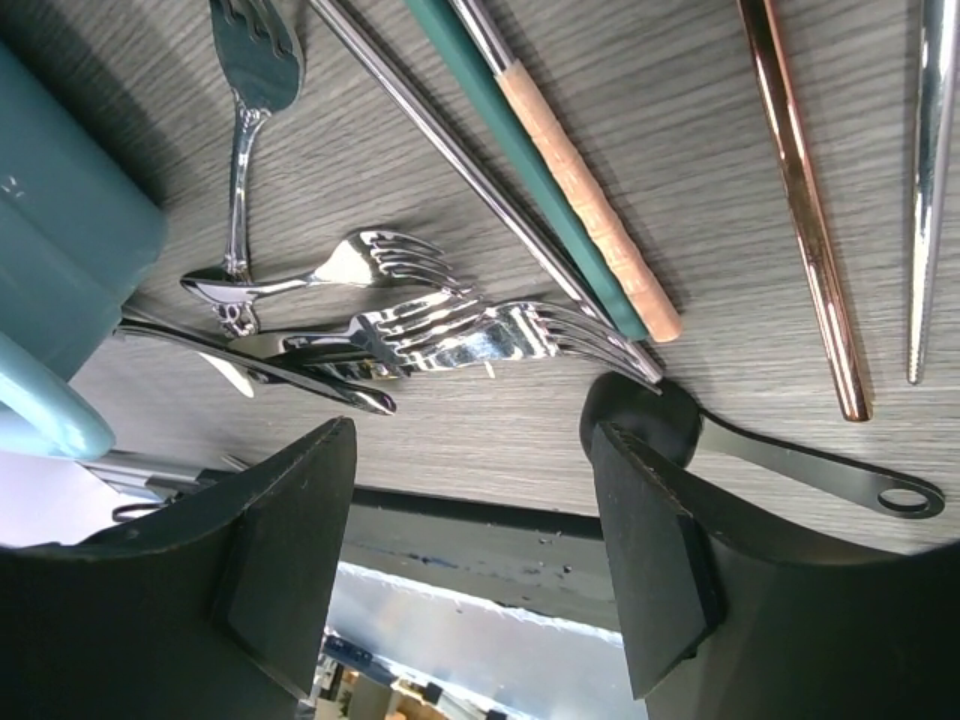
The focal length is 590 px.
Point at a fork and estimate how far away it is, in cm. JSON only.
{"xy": [371, 258], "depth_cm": 19.3}
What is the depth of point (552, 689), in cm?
55.6
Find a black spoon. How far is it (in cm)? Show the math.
Location: (671, 423)
Edges: (584, 408), (898, 472)
Size in pixels = √((898 − 584)² + (472 − 408)²) = 320 px
Real size ≈ 9.1 cm
Depth = focal length × real size / size in pixels = 590 × 9.1 / 320 = 16.8 cm
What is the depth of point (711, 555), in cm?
7.4
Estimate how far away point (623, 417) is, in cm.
17.8
